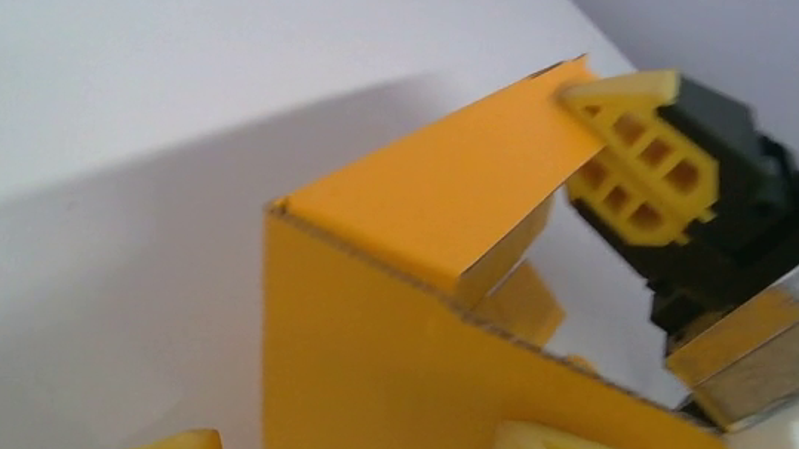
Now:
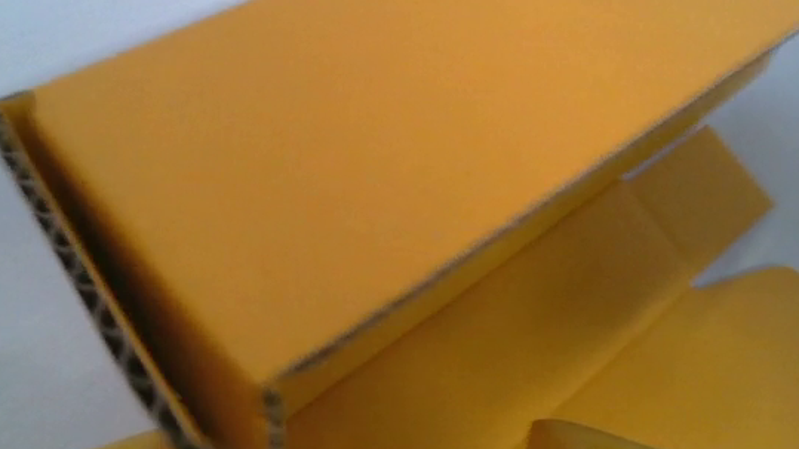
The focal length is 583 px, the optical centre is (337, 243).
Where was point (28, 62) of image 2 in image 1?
[112, 220]
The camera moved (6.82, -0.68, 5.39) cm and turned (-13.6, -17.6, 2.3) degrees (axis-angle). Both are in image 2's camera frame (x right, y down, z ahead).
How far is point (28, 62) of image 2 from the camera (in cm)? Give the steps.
In image 1: (112, 220)
Lens distortion: small
With the camera's turn undone = (112, 220) rotated by (13.6, 17.6, -2.3) degrees = (294, 88)
Parallax in x = 294 - 28 = 266 px
Pixels from centre = 294 - 337 = -43 px
Depth = (focal length * move right - pixels from centre * move ahead) / parallax = (583 * 6.82 - (-43) * 5.39) / 266 = (3976.06 - (-231.77)) / 266 = 4207.83 / 266 = 15.8 cm
